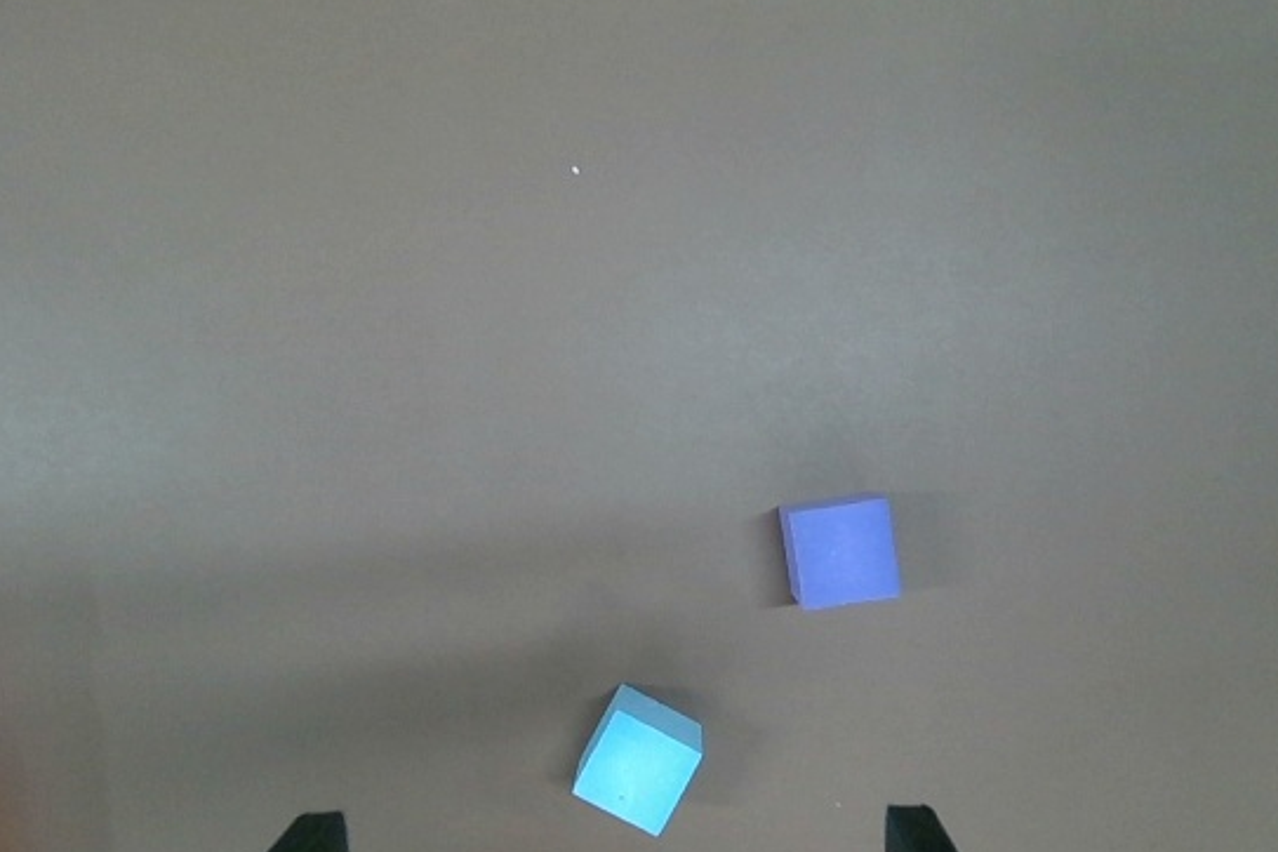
Determine the physical width of the light blue block @ (643,749).
0.063 m.
What depth would a depth sensor at the camera report for the light blue block @ (643,749)?
0.551 m.
